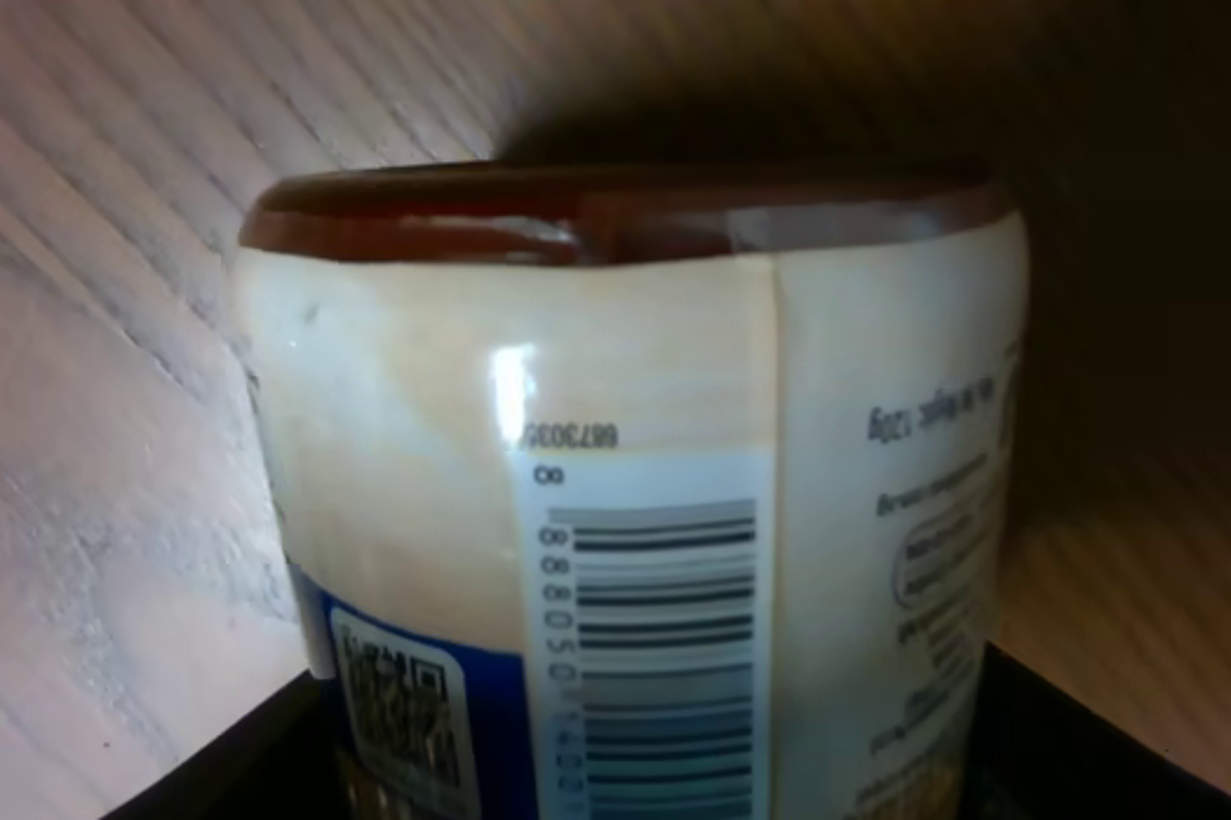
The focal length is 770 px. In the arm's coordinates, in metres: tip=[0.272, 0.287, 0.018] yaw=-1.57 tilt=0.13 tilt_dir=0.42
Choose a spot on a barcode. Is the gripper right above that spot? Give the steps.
Barcode: pixel (651, 682)
Going straight down, the gripper lands at: (642, 583)
Offset right in the image ≈ 0.004 m
Offset up in the image ≈ 0.027 m (measured in the arm's xy plane; from this camera angle, the point appears below the landing spot)
Image right, in the arm's axes = (cos(yaw), sin(yaw)) = (cos(-1.57), sin(-1.57)) = (0.001, -1.000)
Image up, in the arm's axes = (-sin(yaw), cos(yaw)) = (1.000, 0.001)
Move = offset right * image right + offset up * image up = 0.004 * (0.001, -1.000) + 0.027 * (1.000, 0.001) = (0.027, -0.004) m
Goal = tip + move = (0.272, 0.287) + (0.027, -0.004) = (0.299, 0.283) m
Distance to move = sqrt(0.027^2 + (-0.004)^2) = 0.027 m
Lined up (within 0.02 m)? 0.027 >= 0.02, so no
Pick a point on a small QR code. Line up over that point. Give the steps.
Small QR code: pixel (398, 703)
Going straight down, the gripper lands at: (642, 583)
Offset right in the image ≈ -0.017 m
Offset up in the image ≈ 0.021 m (measured in the arm's xy plane; from this camera angle, the point appears below the landing spot)
Image right, in the arm's axes = (cos(yaw), sin(yaw)) = (cos(-1.57), sin(-1.57)) = (0.001, -1.000)
Image up, in the arm's axes = (-sin(yaw), cos(yaw)) = (1.000, 0.001)
Move = offset right * image right + offset up * image up = -0.017 * (0.001, -1.000) + 0.021 * (1.000, 0.001) = (0.021, 0.017) m
Goal = tip + move = (0.272, 0.287) + (0.021, 0.017) = (0.293, 0.304) m
Distance to move = sqrt(0.021^2 + 0.017^2) = 0.027 m
Already lined up (within 0.02 m)? 0.027 >= 0.02, so no
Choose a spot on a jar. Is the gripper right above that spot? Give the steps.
Jar: pixel (640, 402)
Going straight down, the gripper lands at: (642, 583)
Offset right in the image ≈ 0.003 m
Offset up in the image ≈ 0.047 m
Image right, in the arm's axes = (cos(yaw), sin(yaw)) = (cos(-1.57), sin(-1.57)) = (0.001, -1.000)
Image up, in the arm's axes = (-sin(yaw), cos(yaw)) = (1.000, 0.001)
Move = offset right * image right + offset up * image up = 0.003 * (0.001, -1.000) + 0.047 * (1.000, 0.001) = (0.047, -0.003) m
Goal = tip + move = (0.272, 0.287) + (0.047, -0.003) = (0.319, 0.284) m
Distance to move = sqrt(0.047^2 + (-0.003)^2) = 0.047 m
Lined up (within 0.02 m)? 0.047 >= 0.02, so no
